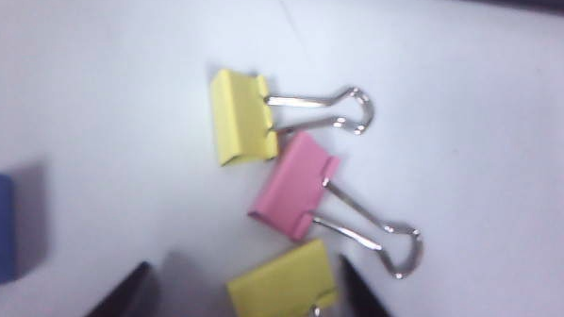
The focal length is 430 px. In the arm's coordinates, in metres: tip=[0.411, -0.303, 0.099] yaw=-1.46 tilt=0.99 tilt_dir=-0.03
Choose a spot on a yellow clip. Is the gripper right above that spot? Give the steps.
Yellow clip: pixel (279, 291)
Going straight down, the gripper lands at: (240, 274)
Error right in the image ≈ 0.010 m
Error up in the image ≈ -0.004 m
Image right, in the arm's axes = (cos(yaw), sin(yaw)) = (cos(-1.46), sin(-1.46)) = (0.111, -0.994)
Image up, in the arm's axes = (-sin(yaw), cos(yaw)) = (0.994, 0.111)
Move = error right × image right + error up × image up = 0.010 × (0.111, -0.994) + (-0.004) × (0.994, 0.111) = (-0.003, -0.010) m
Goal = tip + move = (0.411, -0.303) + (-0.003, -0.010) = (0.408, -0.313) m
Distance to move = √((-0.003)² + (-0.010)²) = 0.010 m
Lined up (within 0.02 m)? 0.010 < 0.02, so yes
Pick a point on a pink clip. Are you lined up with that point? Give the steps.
Pink clip: pixel (285, 205)
Going straight down, the gripper lands at: (240, 274)
Error right in the image ≈ 0.010 m
Error up in the image ≈ 0.016 m
Image right, in the arm's axes = (cos(yaw), sin(yaw)) = (cos(-1.46), sin(-1.46)) = (0.111, -0.994)
Image up, in the arm's axes = (-sin(yaw), cos(yaw)) = (0.994, 0.111)
Move = error right × image right + error up × image up = 0.010 × (0.111, -0.994) + 0.016 × (0.994, 0.111) = (0.017, -0.008) m
Goal = tip + move = (0.411, -0.303) + (0.017, -0.008) = (0.428, -0.311) m
Distance to move = √(0.017² + (-0.008)²) = 0.019 m
Lined up (within 0.02 m)? 0.019 < 0.02, so yes
